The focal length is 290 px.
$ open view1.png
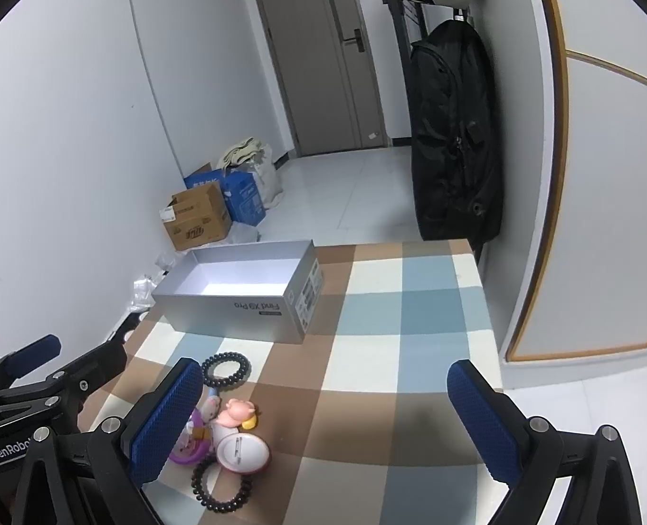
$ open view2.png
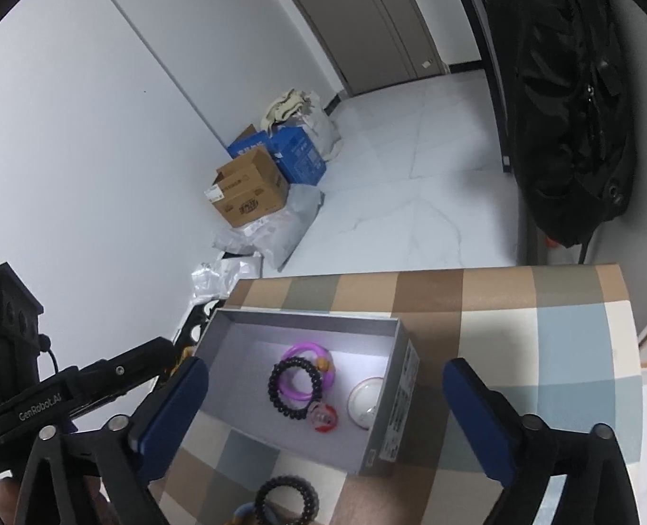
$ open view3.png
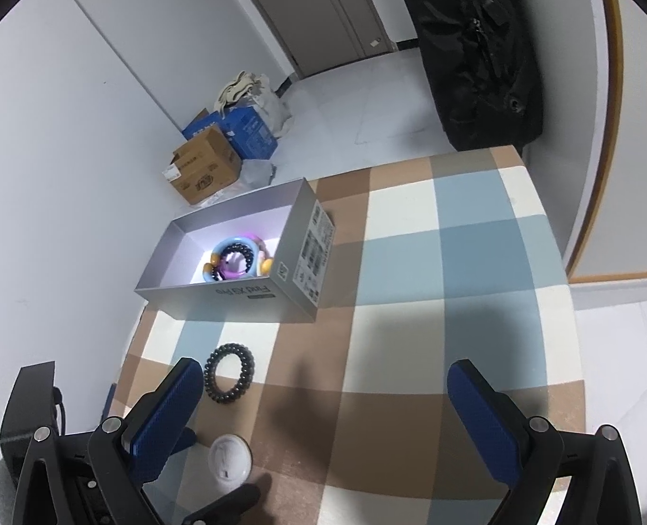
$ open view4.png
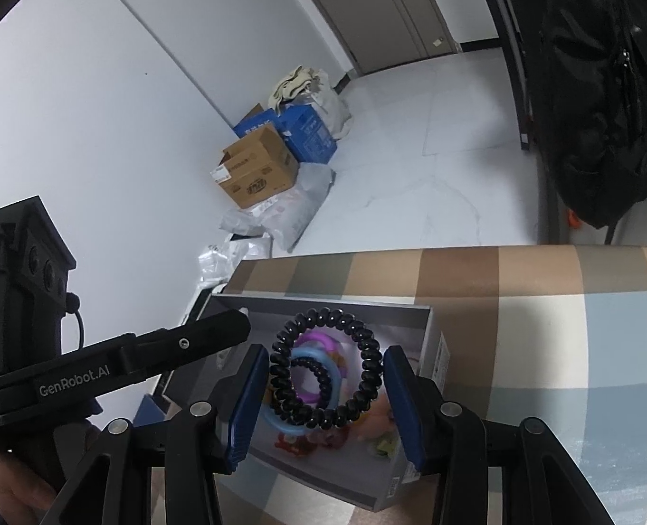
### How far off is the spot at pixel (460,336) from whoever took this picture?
around 17.1 cm

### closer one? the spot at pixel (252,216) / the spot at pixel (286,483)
the spot at pixel (286,483)

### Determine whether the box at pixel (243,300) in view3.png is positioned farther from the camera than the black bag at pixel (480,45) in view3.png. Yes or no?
no

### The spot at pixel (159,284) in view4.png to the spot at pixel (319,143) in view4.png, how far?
around 89.9 cm

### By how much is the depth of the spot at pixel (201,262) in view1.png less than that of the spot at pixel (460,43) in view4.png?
114.2 cm

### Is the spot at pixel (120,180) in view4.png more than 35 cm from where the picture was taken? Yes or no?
yes

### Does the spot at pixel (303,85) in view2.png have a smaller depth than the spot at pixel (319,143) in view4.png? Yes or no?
no

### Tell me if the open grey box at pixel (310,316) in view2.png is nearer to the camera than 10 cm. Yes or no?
no

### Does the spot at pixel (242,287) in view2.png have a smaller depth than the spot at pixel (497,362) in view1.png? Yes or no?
no

